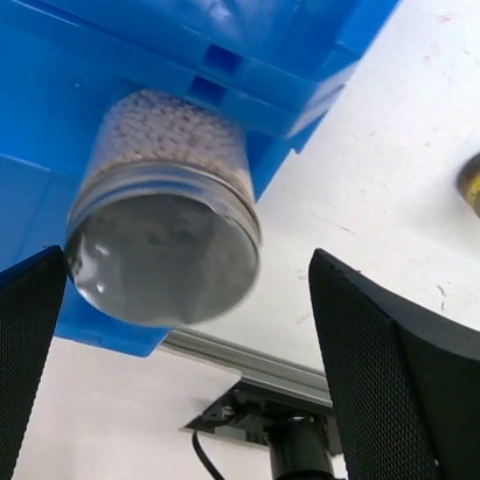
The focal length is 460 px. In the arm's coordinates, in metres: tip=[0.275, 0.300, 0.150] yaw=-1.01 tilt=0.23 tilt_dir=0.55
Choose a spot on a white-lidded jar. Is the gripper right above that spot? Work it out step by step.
White-lidded jar: pixel (162, 237)
Spot straight below the gripper: (186, 257)
Gap right in the picture ≈ -0.007 m
Gap up in the picture ≈ 0.016 m
Picture right, in the arm's axes = (cos(yaw), sin(yaw)) = (cos(-1.01), sin(-1.01)) = (0.532, -0.847)
Picture up, in the arm's axes = (-sin(yaw), cos(yaw)) = (0.847, 0.532)
Move = gap right · picture right + gap up · picture up = -0.007 · (0.532, -0.847) + 0.016 · (0.847, 0.532) = (0.010, 0.014) m
New position = tip + move = (0.275, 0.300) + (0.010, 0.014) = (0.285, 0.314) m
Length of the move = √(0.010² + 0.014²) = 0.017 m
Lined up (within 0.02 m)? 0.017 < 0.02, so yes
